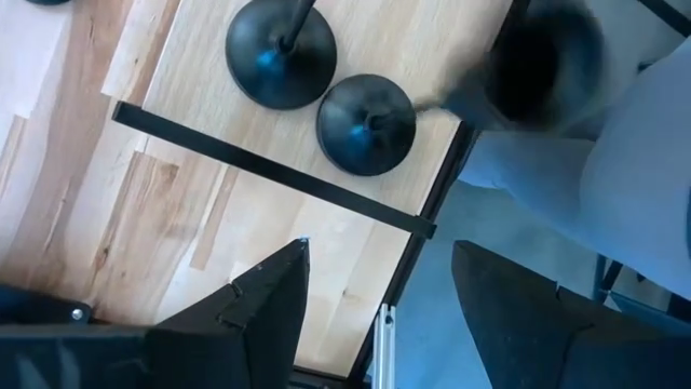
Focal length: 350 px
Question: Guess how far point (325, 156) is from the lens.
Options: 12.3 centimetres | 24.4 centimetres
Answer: 24.4 centimetres

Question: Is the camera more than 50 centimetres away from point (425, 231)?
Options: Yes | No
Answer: No

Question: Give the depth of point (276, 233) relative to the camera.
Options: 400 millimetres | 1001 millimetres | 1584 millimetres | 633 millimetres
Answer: 400 millimetres

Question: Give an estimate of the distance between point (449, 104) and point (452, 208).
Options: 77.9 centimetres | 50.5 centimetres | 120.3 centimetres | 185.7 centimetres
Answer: 120.3 centimetres

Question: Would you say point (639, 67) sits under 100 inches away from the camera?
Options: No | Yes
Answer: Yes

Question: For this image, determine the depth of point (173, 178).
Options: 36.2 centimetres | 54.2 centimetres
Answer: 36.2 centimetres

